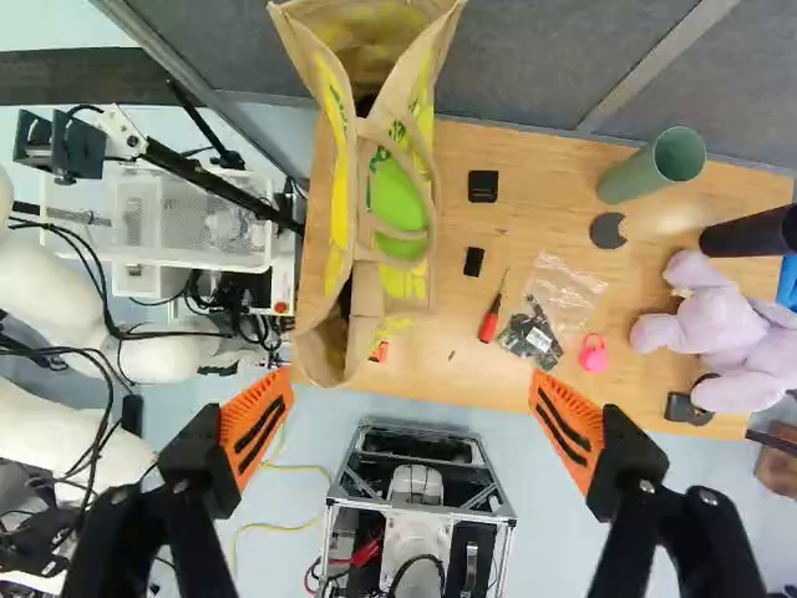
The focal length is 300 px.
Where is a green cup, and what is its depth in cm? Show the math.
Location: (674, 158)
Endpoints: (643, 147), (658, 190)
Size in the image = √((658 − 643)² + (190 − 147)²) = 46 px
True size ≈ 7.3 cm
Distance = focal length × true size ÷ size in the image = 300 × 7.3 ÷ 46 = 47.6 cm
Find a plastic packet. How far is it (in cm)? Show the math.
Location: (561, 295)
Endpoints: (525, 357), (573, 269)
Size in the image = √((573 − 525)² + (357 − 269)²) = 100 px
True size ≈ 21.3 cm
Distance = focal length × true size ÷ size in the image = 300 × 21.3 ÷ 100 = 63.9 cm
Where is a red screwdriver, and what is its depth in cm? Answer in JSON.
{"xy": [491, 318], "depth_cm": 62.5}
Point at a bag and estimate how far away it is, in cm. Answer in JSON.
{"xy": [369, 56], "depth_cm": 43.5}
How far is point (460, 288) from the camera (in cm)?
64.4
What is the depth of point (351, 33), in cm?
37.3
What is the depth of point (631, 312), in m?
0.640
